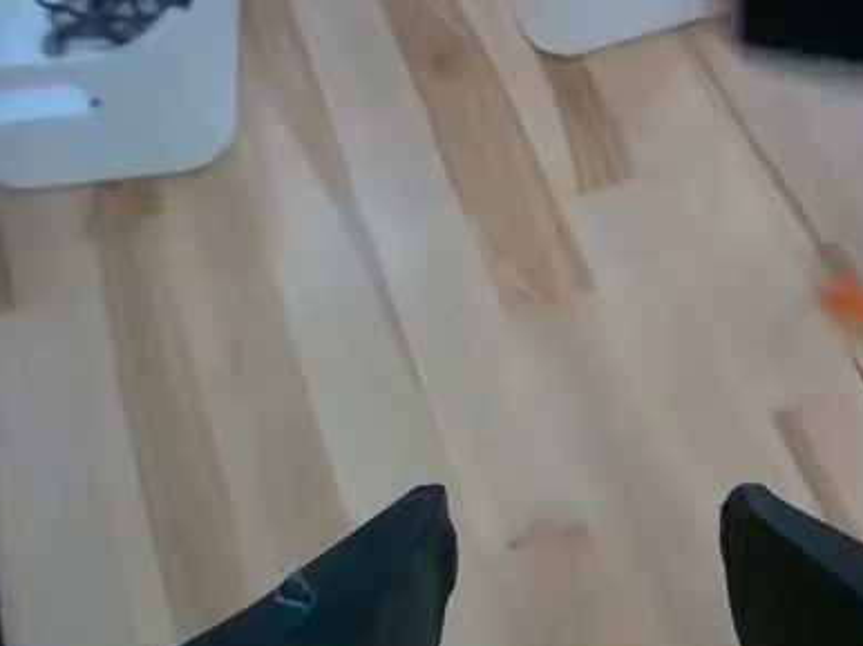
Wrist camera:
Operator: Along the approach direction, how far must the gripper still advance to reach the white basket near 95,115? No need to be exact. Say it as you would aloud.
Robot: twenty-three centimetres
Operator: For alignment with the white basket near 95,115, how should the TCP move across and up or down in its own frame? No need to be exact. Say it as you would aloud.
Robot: twenty centimetres left / six centimetres up
